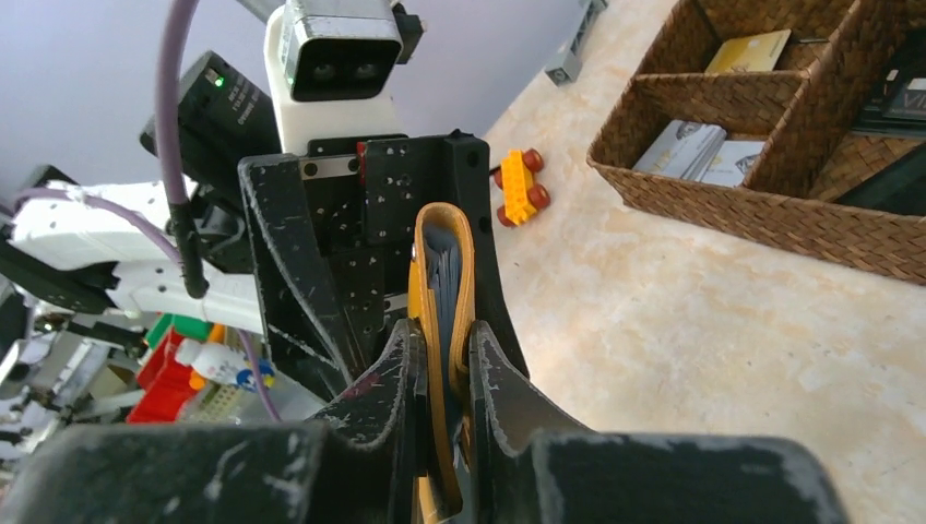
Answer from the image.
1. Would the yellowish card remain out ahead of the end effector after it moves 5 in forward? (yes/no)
Yes.
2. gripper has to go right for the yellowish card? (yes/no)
Yes.
